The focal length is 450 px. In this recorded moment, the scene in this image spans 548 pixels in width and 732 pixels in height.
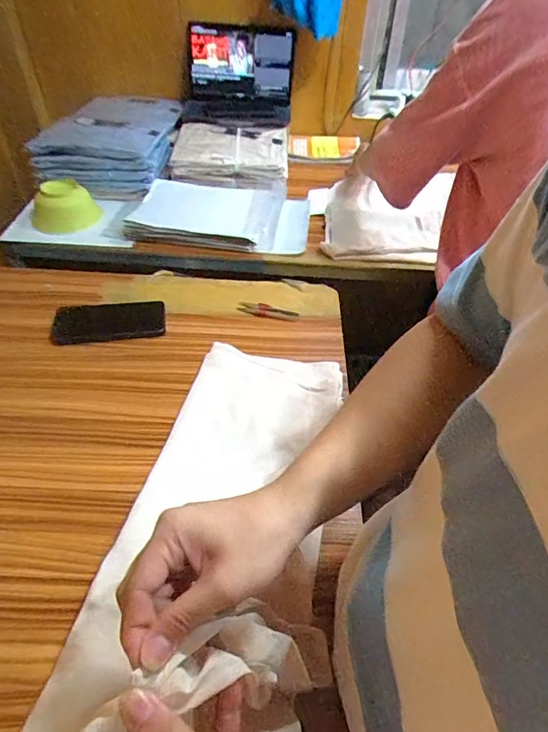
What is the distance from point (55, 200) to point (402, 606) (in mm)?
894

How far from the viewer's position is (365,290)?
2.848 feet

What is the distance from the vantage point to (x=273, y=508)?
1.033 feet

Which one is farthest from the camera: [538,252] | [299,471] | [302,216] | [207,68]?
[207,68]

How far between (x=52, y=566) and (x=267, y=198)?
799 millimetres

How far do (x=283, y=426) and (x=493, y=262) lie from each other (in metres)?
0.321

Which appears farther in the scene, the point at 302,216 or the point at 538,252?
the point at 302,216

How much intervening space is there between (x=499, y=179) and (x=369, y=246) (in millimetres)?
305

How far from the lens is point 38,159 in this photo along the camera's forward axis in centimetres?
90.4

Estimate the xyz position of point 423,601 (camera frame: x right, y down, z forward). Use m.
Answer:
(0.089, 0.140, 0.269)

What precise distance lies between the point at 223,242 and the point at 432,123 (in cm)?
40.5

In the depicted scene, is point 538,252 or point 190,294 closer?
point 538,252

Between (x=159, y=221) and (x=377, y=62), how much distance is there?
77.2 cm

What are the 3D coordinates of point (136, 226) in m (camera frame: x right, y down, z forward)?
(-0.256, -0.260, 0.835)

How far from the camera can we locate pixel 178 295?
2.469 ft

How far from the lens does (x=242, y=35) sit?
111.0 centimetres

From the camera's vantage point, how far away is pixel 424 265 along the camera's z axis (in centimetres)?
86.4

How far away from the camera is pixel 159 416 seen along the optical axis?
583 millimetres

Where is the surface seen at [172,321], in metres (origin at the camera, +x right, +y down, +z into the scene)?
(-0.162, -0.071, 0.717)

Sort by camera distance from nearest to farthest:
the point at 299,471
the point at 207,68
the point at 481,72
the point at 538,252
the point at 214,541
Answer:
the point at 538,252 < the point at 214,541 < the point at 299,471 < the point at 481,72 < the point at 207,68

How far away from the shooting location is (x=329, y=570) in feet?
1.494

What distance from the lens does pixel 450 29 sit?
1.196 m
